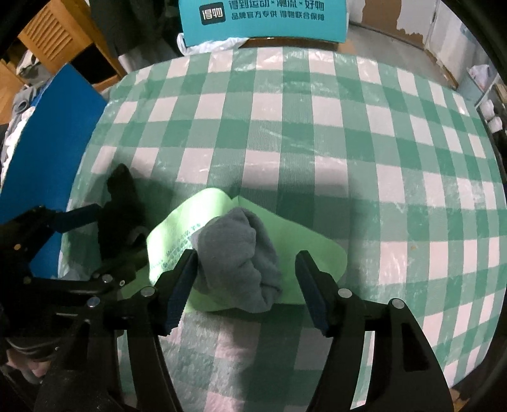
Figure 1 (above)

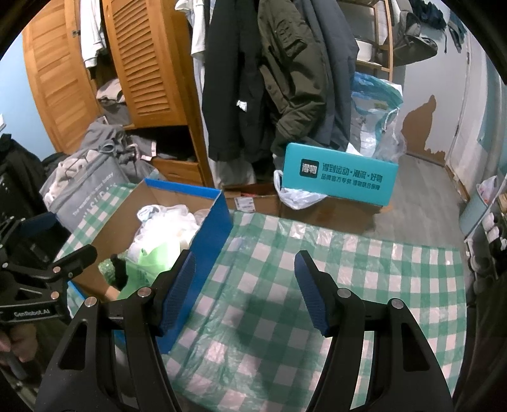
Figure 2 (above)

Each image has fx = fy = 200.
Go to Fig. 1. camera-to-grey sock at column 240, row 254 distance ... 10.2 cm.
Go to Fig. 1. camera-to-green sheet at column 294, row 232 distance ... 13.7 cm.
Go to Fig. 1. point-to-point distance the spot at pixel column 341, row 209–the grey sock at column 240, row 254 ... 9.0 cm.
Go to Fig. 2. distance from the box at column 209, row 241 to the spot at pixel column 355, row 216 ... 50.3 cm.
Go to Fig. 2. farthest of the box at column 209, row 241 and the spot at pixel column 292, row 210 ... The spot at pixel column 292, row 210.
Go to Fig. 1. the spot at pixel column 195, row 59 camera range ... 19.2 cm.
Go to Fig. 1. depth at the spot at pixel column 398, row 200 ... 13.3 cm.
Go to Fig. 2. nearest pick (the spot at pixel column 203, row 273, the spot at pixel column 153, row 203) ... The spot at pixel column 203, row 273.
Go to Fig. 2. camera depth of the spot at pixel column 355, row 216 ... 58.7 cm.
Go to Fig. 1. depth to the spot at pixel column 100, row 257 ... 15.1 cm.
